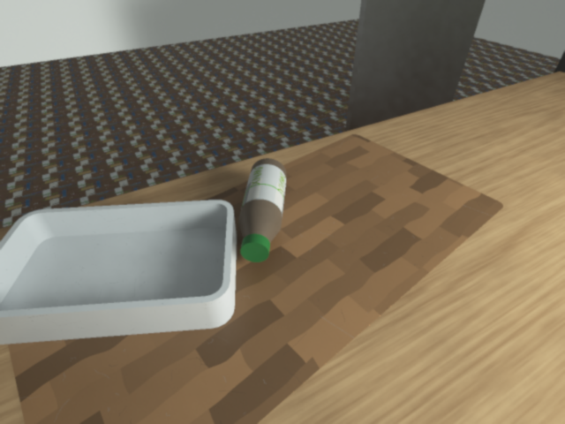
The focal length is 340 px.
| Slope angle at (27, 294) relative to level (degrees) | 0 |
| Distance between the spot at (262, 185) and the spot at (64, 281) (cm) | 23.3 |
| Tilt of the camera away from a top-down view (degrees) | 50 |
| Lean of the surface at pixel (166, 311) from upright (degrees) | 0 |
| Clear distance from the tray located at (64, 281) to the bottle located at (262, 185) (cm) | 0.5 |
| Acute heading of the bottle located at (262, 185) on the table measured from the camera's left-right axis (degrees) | 86 |
